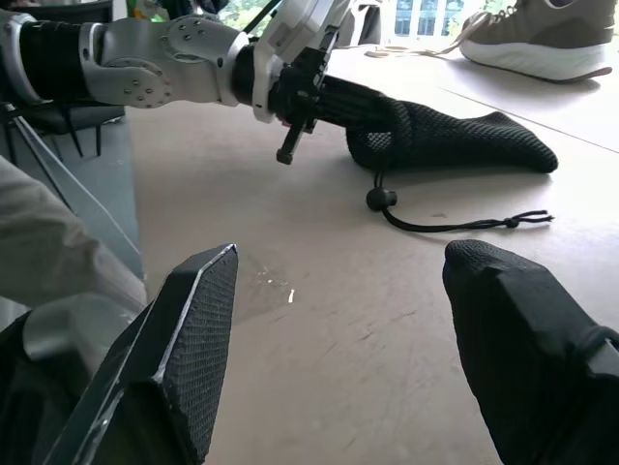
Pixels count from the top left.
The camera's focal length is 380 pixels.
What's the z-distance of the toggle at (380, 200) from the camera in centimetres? Maybe 24.5 cm.
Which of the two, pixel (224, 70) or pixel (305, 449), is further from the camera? Pixel (224, 70) is further.
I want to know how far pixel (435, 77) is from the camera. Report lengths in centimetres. Around 54.9 cm.
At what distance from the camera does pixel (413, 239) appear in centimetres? It's 22.2 cm away.
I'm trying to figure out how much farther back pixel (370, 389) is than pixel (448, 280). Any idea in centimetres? Pixel (370, 389) is farther by 4.9 cm.
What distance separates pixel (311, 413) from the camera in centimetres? Roughly 13.6 cm from the viewpoint.
